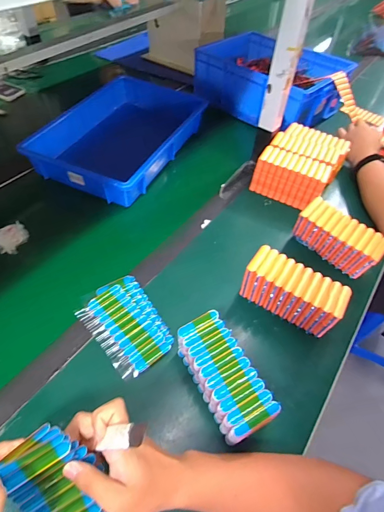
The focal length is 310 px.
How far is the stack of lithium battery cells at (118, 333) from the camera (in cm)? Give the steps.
Edges: (99, 288), (155, 363)
Actual size ≈ 15.6 cm
Apparent size = √((155 − 99)² + (363 − 288)²) = 94 px
Distance from the camera = focal length × actual size ÷ apparent size = 310 × 15.6 ÷ 94 = 51.4 cm
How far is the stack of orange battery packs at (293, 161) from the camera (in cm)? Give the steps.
Edges: (313, 128), (284, 204)
Actual size ≈ 20.1 cm
Apparent size = √((313 − 284)² + (204 − 128)²) = 81 px
Distance from the camera = focal length × actual size ÷ apparent size = 310 × 20.1 ÷ 81 = 76.9 cm
